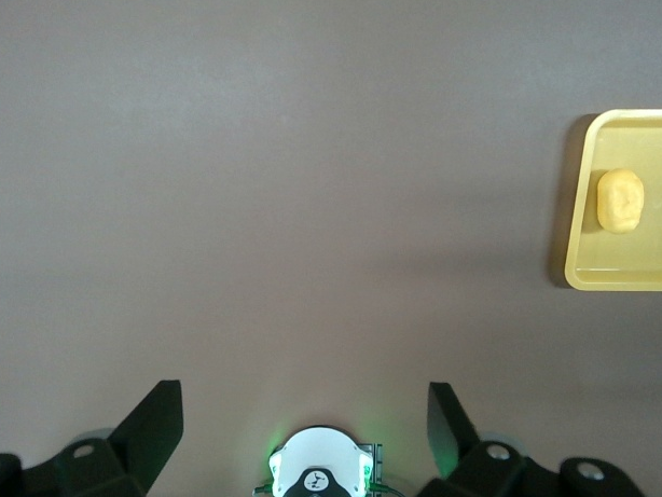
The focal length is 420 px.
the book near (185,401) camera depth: book not found
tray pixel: (621,274)
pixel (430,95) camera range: 23.1 inches
